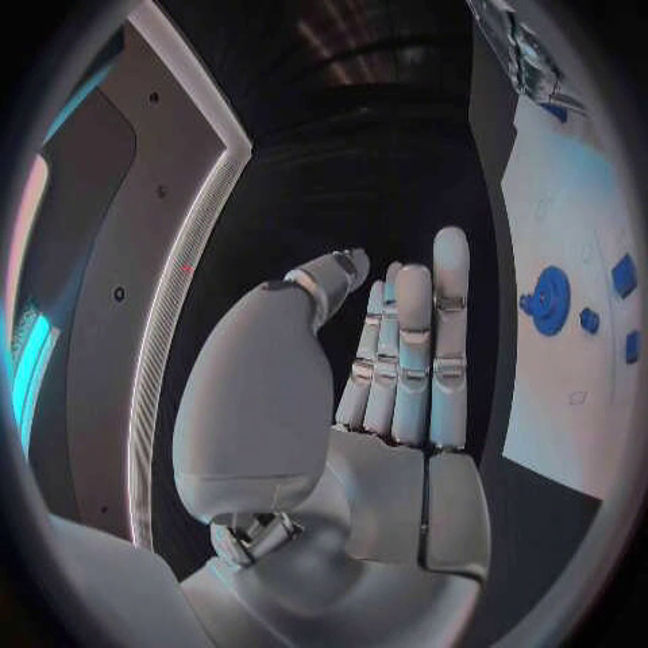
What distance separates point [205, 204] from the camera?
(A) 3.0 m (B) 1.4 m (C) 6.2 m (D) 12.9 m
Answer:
(B) 1.4 m
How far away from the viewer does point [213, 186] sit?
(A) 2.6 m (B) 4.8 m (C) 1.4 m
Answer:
(C) 1.4 m
